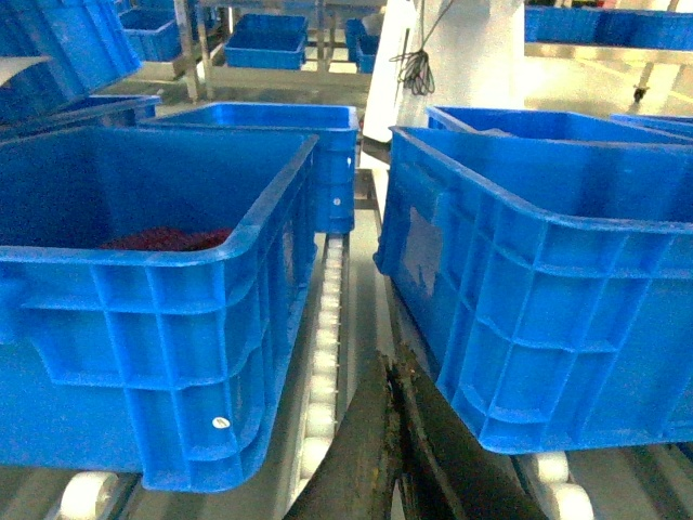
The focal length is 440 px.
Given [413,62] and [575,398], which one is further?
[413,62]

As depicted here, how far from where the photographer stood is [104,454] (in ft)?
0.870

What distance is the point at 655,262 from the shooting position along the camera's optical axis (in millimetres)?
239

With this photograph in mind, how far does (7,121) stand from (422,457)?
0.786 metres

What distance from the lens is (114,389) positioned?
0.240 m

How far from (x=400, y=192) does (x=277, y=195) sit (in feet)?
0.736

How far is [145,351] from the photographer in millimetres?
228

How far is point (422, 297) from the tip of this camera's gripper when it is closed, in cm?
32.8

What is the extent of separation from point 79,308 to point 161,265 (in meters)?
0.049

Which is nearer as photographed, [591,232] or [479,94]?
[591,232]

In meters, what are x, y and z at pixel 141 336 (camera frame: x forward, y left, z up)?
(0.224, 0.111, -0.034)

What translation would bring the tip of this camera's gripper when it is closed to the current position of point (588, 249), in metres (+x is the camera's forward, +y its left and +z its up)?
(0.132, -0.112, 0.034)

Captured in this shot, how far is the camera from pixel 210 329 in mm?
225

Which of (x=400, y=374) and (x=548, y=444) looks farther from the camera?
(x=548, y=444)

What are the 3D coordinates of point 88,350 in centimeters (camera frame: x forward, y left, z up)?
(22.9, 14.2, -4.2)

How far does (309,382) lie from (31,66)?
25.87 inches

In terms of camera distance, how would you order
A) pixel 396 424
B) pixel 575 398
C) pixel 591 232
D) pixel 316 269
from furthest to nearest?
pixel 316 269 > pixel 575 398 > pixel 591 232 > pixel 396 424

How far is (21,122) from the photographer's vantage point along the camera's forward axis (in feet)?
2.042

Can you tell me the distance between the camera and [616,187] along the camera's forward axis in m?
0.608

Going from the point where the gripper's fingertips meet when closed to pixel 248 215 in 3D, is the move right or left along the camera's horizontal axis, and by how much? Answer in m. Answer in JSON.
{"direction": "left", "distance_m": 0.073}

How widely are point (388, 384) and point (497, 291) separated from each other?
0.202m

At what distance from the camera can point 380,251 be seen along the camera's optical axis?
0.563m

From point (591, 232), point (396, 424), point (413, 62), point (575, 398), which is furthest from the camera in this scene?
point (413, 62)

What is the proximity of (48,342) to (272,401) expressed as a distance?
5.78 inches

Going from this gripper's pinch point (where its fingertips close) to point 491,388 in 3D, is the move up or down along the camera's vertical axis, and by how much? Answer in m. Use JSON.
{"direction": "down", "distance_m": 0.053}

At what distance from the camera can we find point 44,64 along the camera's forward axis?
0.684 m

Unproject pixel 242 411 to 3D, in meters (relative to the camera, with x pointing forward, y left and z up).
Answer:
(0.267, 0.071, -0.086)
